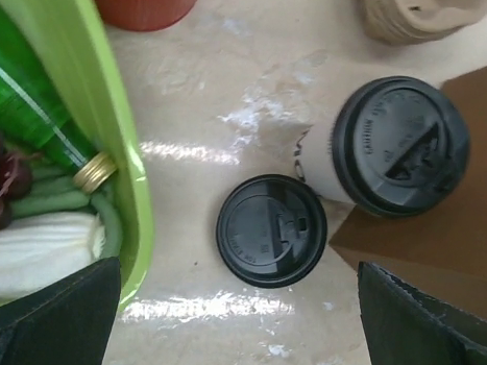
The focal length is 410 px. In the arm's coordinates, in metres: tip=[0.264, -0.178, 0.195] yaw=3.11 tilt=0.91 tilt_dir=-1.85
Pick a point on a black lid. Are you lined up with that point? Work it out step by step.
Black lid: pixel (270, 225)
Where the gripper would land, going straight down: (175, 239)
Error right in the image ≈ 0.078 m
Error up in the image ≈ 0.011 m
Image right, in the arm's axes = (cos(yaw), sin(yaw)) = (cos(3.11), sin(3.11)) = (-1.000, 0.032)
Image up, in the arm's axes = (-sin(yaw), cos(yaw)) = (-0.032, -1.000)
Move = error right * image right + error up * image up = 0.078 * (-1.000, 0.032) + 0.011 * (-0.032, -1.000) = (-0.078, -0.009) m
Goal = tip + move = (0.264, -0.178) + (-0.078, -0.009) = (0.186, -0.187) m
Distance to move = sqrt((-0.078)^2 + (-0.009)^2) = 0.079 m
Lined up (within 0.02 m)? 0.079 >= 0.02, so no
